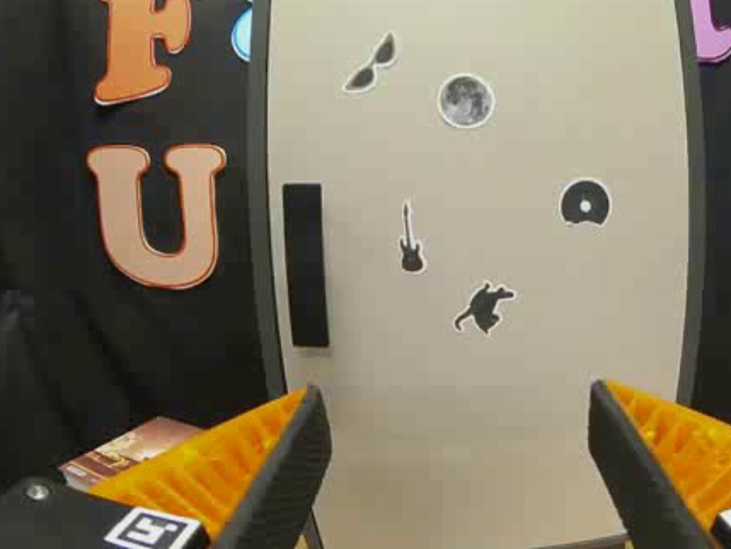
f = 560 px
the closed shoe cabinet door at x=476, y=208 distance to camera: 427 mm
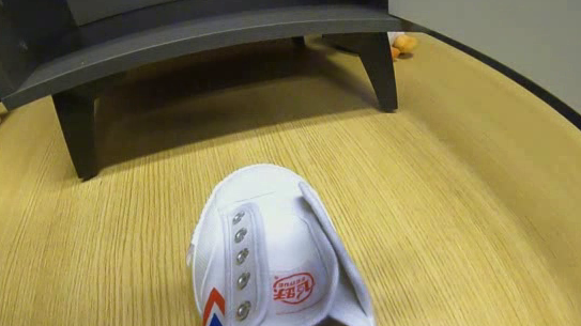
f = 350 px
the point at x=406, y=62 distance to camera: 520 mm
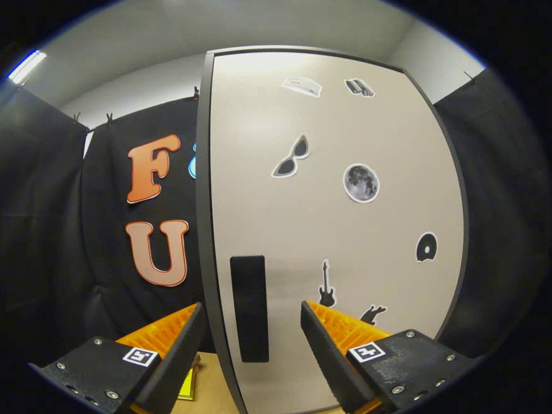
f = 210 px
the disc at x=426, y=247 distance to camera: 217 mm
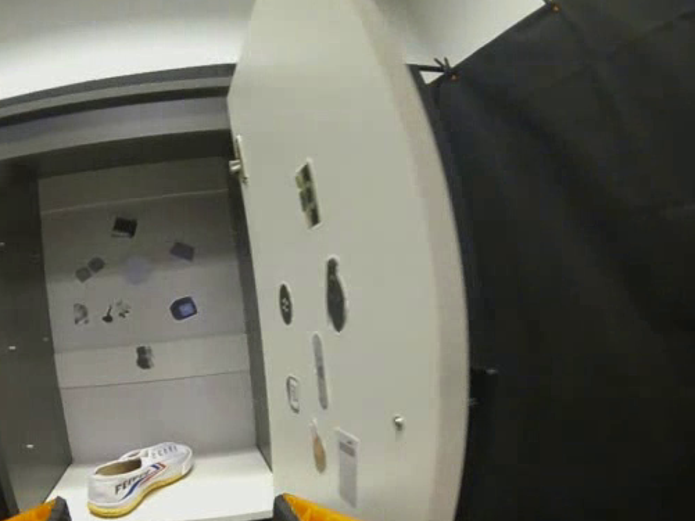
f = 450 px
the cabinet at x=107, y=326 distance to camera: 679 mm
